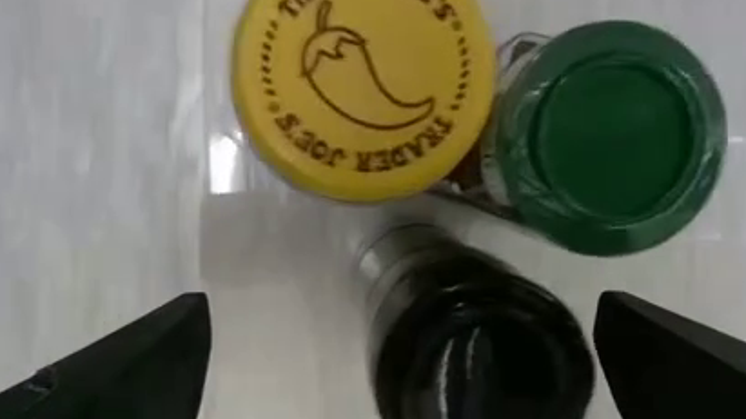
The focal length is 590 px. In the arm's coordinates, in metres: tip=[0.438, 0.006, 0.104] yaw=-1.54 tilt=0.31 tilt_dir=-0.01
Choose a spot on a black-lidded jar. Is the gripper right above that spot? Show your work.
Black-lidded jar: at (483, 370)
Where the gripper would land: (413, 316)
Gap right in the image ≈ 0.014 m
Gap up in the image ≈ -0.009 m
Image right, in the arm's axes = (cos(yaw), sin(yaw)) = (cos(-1.54), sin(-1.54)) = (0.031, -1.000)
Image up, in the arm's axes = (-sin(yaw), cos(yaw)) = (1.000, 0.031)
Move = gap right * image right + gap up * image up = 0.014 * (0.031, -1.000) + (-0.009) * (1.000, 0.031) = (-0.009, -0.014) m
Goal = tip + move = (0.438, 0.006) + (-0.009, -0.014) = (0.429, -0.008) m
Length of the move = sqrt((-0.009)^2 + (-0.014)^2) = 0.017 m
Lined up (within 0.02 m)? 0.017 < 0.02, so yes
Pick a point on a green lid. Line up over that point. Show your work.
Green lid: at (612, 135)
Where the gripper would land: (413, 316)
Gap right in the image ≈ 0.037 m
Gap up in the image ≈ 0.036 m
Image right, in the arm's axes = (cos(yaw), sin(yaw)) = (cos(-1.54), sin(-1.54)) = (0.031, -1.000)
Image up, in the arm's axes = (-sin(yaw), cos(yaw)) = (1.000, 0.031)
Move = gap right * image right + gap up * image up = 0.037 * (0.031, -1.000) + 0.036 * (1.000, 0.031) = (0.037, -0.036) m
Goal = tip + move = (0.438, 0.006) + (0.037, -0.036) = (0.475, -0.030) m
Length of the move = sqrt(0.037^2 + (-0.036)^2) = 0.052 m
Lined up already (within 0.02 m)? 0.052 >= 0.02, so no
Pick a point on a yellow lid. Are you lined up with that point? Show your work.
Yellow lid: at (362, 57)
Where the gripper would land: (413, 316)
Gap right in the image ≈ -0.010 m
Gap up in the image ≈ 0.049 m
Image right, in the arm's axes = (cos(yaw), sin(yaw)) = (cos(-1.54), sin(-1.54)) = (0.031, -1.000)
Image up, in the arm's axes = (-sin(yaw), cos(yaw)) = (1.000, 0.031)
Move = gap right * image right + gap up * image up = -0.010 * (0.031, -1.000) + 0.049 * (1.000, 0.031) = (0.049, 0.012) m
Goal = tip + move = (0.438, 0.006) + (0.049, 0.012) = (0.487, 0.018) m
Length of the move = sqrt(0.049^2 + 0.012^2) = 0.050 m
Lined up (within 0.02 m)? 0.050 >= 0.02, so no
